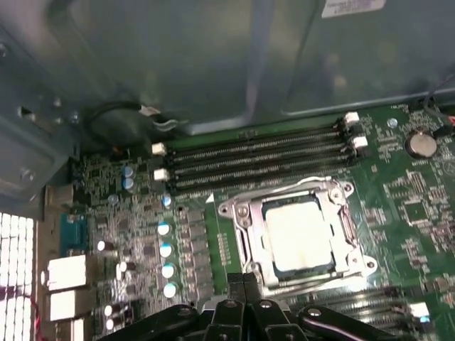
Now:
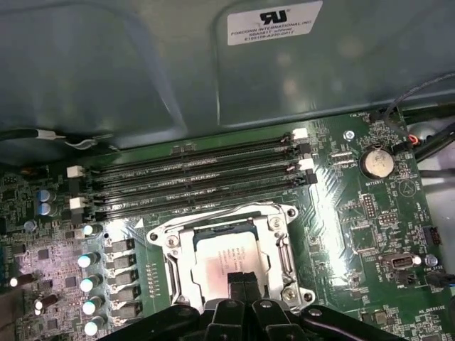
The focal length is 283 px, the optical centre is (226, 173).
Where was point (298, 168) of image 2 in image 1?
[352, 146]
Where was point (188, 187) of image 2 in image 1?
[253, 166]
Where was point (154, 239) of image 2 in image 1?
[224, 211]
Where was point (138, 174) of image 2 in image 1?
[209, 155]
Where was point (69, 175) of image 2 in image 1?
[154, 151]
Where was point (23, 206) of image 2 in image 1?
[106, 183]
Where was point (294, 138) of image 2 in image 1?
[347, 122]
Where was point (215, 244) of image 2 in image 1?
[282, 214]
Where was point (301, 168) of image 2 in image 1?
[355, 146]
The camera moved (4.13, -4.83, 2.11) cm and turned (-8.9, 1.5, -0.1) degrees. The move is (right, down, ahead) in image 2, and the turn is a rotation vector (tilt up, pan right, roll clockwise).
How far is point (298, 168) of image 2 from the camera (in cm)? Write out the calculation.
Match in image 1: (352, 146)
Lens distortion: small
With the camera's turn undone = (352, 146) rotated by (8.9, -1.5, 0.1) degrees = (347, 101)
Shift in y = 101 - 168 = -67 px
Pixels from centre = 101 - 173 = -72 px
Depth = (focal length * move down - pixels from centre * move ahead) / shift = (283 * (-4.83) - (-72) * 2.11) / (-67) = (-1366.89 - (-151.92)) / (-67) = -1214.97 / (-67) = 18.1 cm
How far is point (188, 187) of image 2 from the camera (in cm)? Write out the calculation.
Match in image 1: (253, 166)
Lens distortion: small
With the camera's turn undone = (253, 166) rotated by (8.9, -1.5, 0.1) degrees = (246, 122)
Shift in y = 122 - 187 = -65 px
Pixels from centre = 122 - 173 = -51 px
Depth = (focal length * move down - pixels from centre * move ahead) / shift = (283 * (-4.83) - (-51) * 2.11) / (-65) = (-1366.89 - (-107.61)) / (-65) = -1259.28 / (-65) = 19.4 cm
